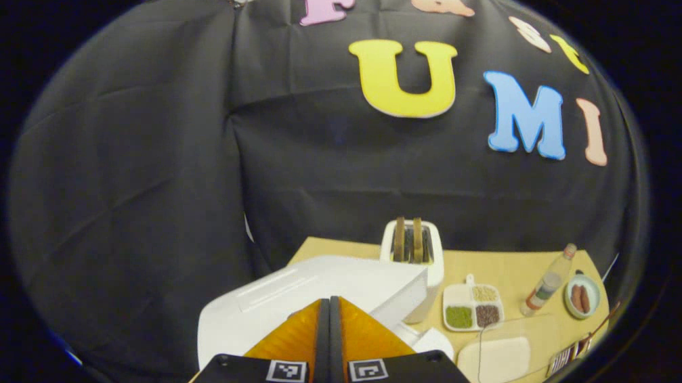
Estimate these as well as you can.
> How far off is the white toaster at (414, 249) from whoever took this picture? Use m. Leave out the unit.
0.424
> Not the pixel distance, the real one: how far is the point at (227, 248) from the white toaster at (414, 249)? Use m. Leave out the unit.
0.714
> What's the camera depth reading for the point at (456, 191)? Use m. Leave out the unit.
0.640
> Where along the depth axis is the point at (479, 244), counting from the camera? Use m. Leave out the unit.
0.681
